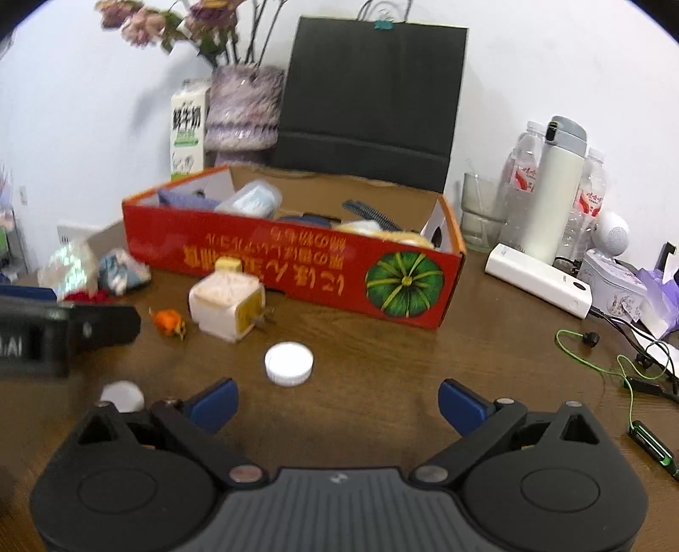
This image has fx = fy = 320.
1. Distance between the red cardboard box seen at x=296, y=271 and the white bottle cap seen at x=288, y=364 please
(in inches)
It comes to 3.4 in.
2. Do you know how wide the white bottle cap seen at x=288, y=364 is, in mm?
About 31 mm across.
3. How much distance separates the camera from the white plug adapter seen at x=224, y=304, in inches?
8.0 in from the camera.
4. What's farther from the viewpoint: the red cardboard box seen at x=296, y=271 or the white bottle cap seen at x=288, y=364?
The red cardboard box is the more distant one.
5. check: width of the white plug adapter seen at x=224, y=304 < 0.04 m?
No.
